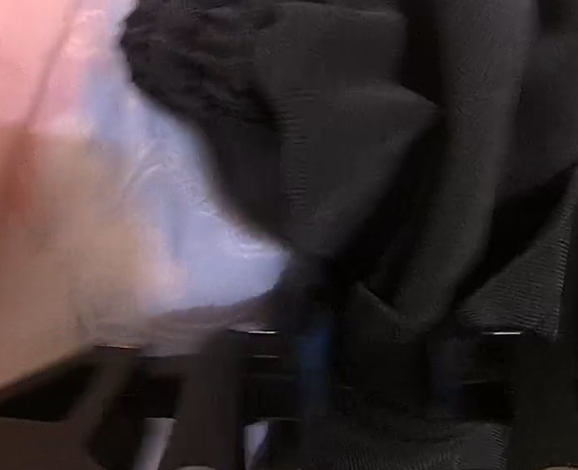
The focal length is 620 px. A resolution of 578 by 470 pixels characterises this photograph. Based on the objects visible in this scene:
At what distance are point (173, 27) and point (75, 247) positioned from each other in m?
0.056

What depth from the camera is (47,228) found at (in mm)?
136

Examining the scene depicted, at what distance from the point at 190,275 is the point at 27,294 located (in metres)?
0.042

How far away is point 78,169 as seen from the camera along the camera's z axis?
0.461 ft

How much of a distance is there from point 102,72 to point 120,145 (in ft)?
0.060

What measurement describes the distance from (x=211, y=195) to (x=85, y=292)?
0.041 meters

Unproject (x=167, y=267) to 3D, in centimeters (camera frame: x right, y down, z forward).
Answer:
(-3.0, 0.8, 15.3)

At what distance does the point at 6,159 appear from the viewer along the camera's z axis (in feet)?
0.421

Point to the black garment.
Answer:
[452,111]

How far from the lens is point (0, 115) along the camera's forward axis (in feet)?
0.416

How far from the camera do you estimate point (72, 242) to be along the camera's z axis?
0.459ft

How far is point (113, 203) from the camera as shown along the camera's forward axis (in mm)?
146

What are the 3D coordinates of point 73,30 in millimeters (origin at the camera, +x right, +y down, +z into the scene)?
(-53, -47, 139)

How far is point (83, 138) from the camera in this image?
0.464 feet

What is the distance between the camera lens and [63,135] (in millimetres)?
138
